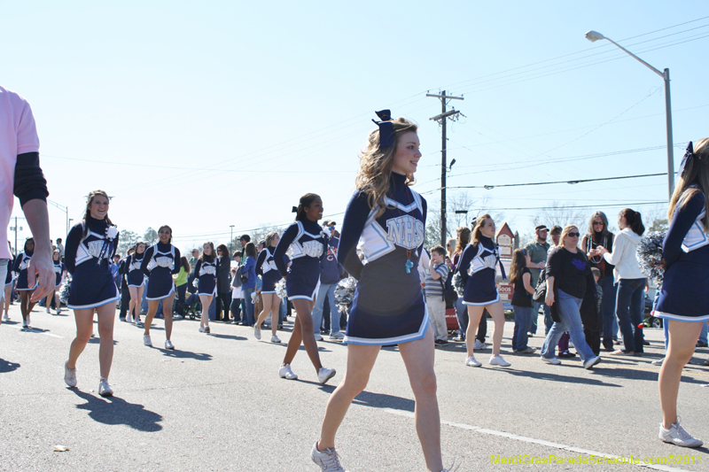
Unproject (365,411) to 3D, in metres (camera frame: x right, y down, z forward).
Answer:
(0.10, 1.55, 5.12)

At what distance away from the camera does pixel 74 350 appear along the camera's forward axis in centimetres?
591

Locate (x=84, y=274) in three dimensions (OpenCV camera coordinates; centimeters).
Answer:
(-280, 39, 601)

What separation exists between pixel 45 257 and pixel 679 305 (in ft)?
12.9

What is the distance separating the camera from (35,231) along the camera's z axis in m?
2.27

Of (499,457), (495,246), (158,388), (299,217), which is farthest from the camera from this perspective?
(495,246)

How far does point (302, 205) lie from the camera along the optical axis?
23.4 ft

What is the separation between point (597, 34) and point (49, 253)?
18.9 metres

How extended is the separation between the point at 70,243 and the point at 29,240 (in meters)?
8.59

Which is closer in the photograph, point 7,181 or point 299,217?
point 7,181

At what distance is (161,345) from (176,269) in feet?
4.48

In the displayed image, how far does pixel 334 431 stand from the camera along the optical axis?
3.19m

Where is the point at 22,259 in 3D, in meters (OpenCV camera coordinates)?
(-8.60, 0.60, 15.02)

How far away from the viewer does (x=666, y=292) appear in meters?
4.18

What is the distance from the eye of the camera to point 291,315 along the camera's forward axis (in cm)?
2009

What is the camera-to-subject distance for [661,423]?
4.23 meters

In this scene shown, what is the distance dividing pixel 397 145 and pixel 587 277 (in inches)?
233

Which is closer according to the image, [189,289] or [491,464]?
[491,464]

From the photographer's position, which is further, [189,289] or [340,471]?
[189,289]

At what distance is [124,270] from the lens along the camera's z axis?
16484 mm

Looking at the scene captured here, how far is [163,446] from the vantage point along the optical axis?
4.00m

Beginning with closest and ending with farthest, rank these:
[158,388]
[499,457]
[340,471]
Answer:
[340,471] < [499,457] < [158,388]

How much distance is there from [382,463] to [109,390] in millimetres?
3167
